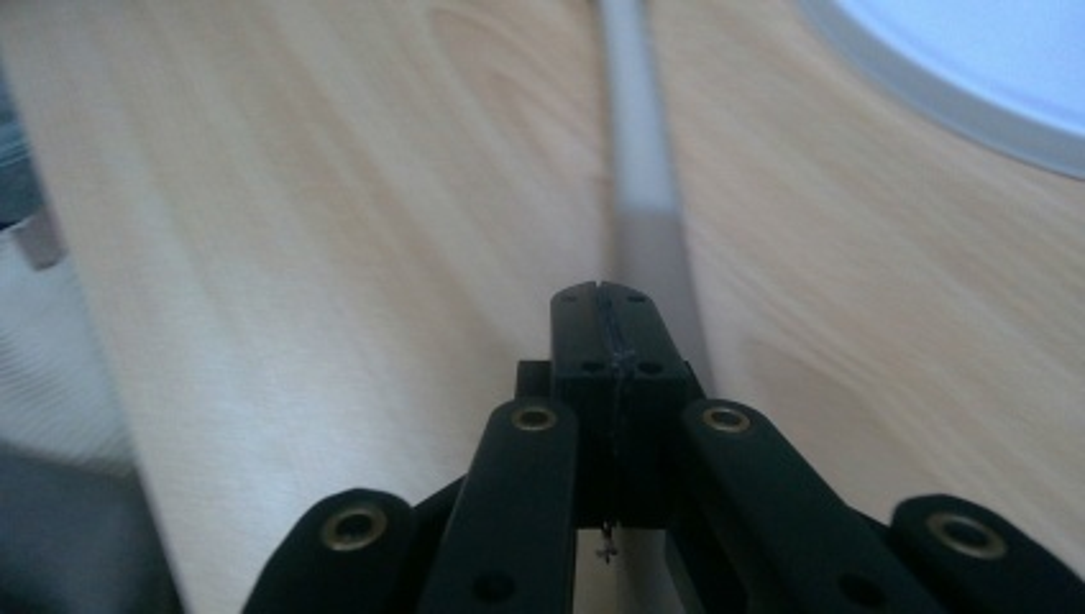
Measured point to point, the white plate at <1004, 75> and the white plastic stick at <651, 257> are five inches apart.
